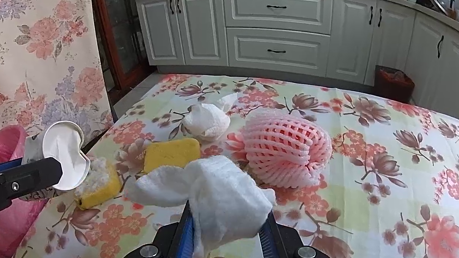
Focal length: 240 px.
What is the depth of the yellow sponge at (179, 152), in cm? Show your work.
Physical size ~ 6.8 cm
Edges: (144, 158), (200, 150)
Size in pixels = sqrt((200 - 144)**2 + (158 - 150)**2) = 57 px
Depth = focal length * physical size / size in pixels = 240 * 6.8 / 57 = 28.6 cm
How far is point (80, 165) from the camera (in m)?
0.154
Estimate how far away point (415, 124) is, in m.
0.318
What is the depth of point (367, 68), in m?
1.343
